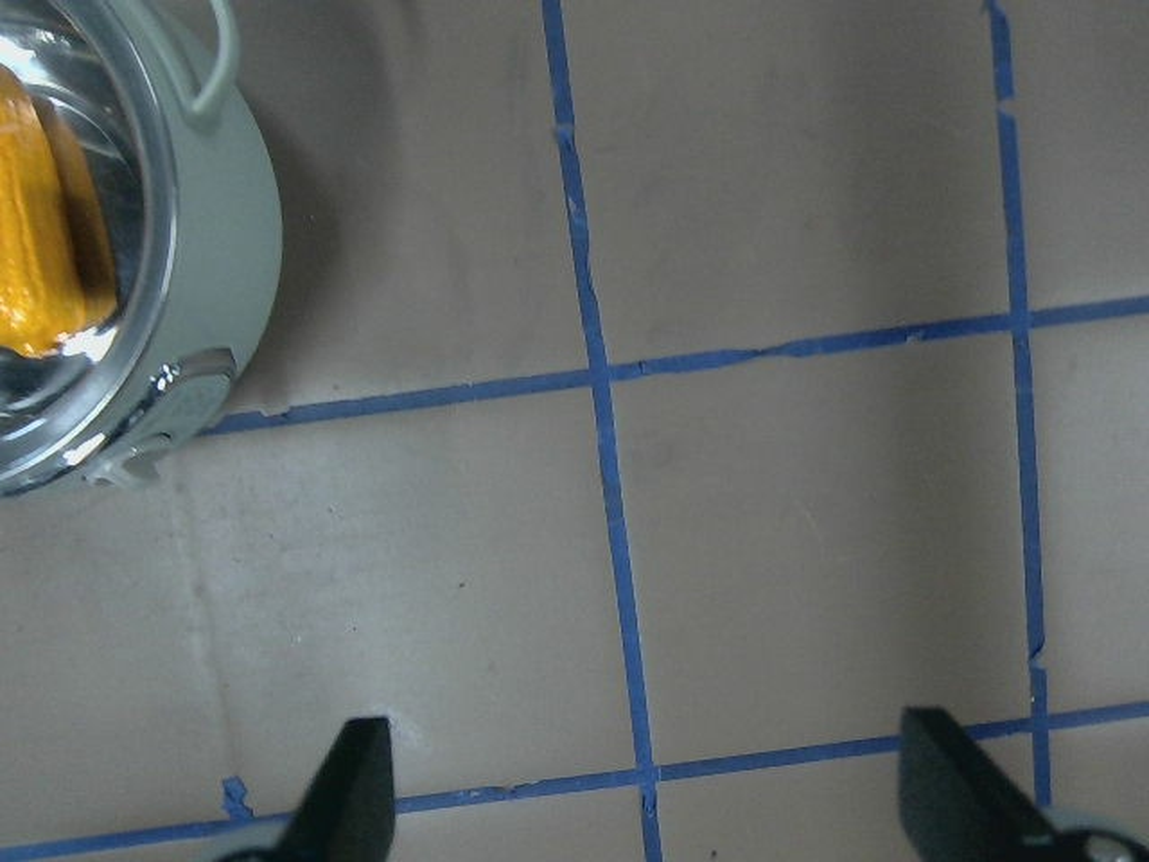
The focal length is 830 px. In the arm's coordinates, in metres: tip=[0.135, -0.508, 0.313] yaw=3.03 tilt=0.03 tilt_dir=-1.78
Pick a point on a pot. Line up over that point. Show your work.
Pot: at (225, 234)
Spot straight below the gripper: (600, 496)
Error right in the image: about -0.165 m
Error up in the image: about 0.132 m
Image right, in the arm's axes = (cos(yaw), sin(yaw)) = (cos(3.03), sin(3.03)) = (-0.994, 0.111)
Image up, in the arm's axes = (-sin(yaw), cos(yaw)) = (-0.111, -0.994)
Move = error right * image right + error up * image up = -0.165 * (-0.994, 0.111) + 0.132 * (-0.111, -0.994) = (0.149, -0.150) m
Goal = tip + move = (0.135, -0.508) + (0.149, -0.150) = (0.284, -0.658) m
Distance to move = sqrt(0.149^2 + (-0.150)^2) = 0.211 m
Lined up before the move (within 0.02 m)? 0.211 >= 0.02, so no
